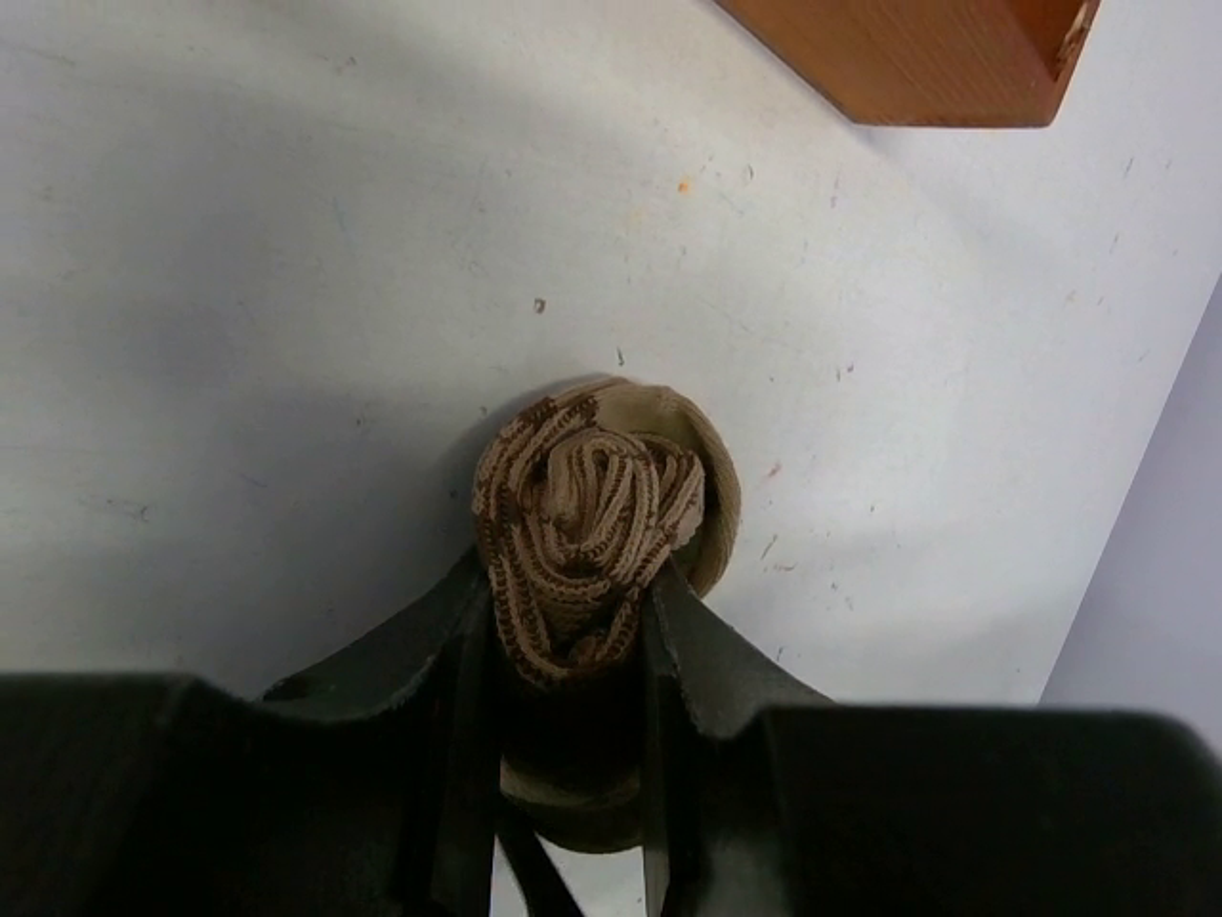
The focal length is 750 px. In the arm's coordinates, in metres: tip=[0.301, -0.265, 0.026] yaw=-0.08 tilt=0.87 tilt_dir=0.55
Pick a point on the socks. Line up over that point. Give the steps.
Socks: pixel (589, 524)
Where the gripper would land: (523, 520)
Error right in the picture ≈ -0.009 m (measured in the arm's xy plane; from this camera angle, the point appears right of the landing spot)
Error up in the picture ≈ 0.015 m
Picture right, in the arm's axes = (cos(yaw), sin(yaw)) = (cos(-0.08), sin(-0.08)) = (0.997, -0.080)
Picture up, in the arm's axes = (-sin(yaw), cos(yaw)) = (0.080, 0.997)
Move = error right × picture right + error up × picture up = -0.009 × (0.997, -0.080) + 0.015 × (0.080, 0.997) = (-0.008, 0.016) m
Target = tip + move = (0.301, -0.265) + (-0.008, 0.016) = (0.293, -0.249) m
Distance to move = √((-0.008)² + 0.016²) = 0.018 m
Lined up before moving (within 0.02 m)? 0.018 < 0.02, so yes
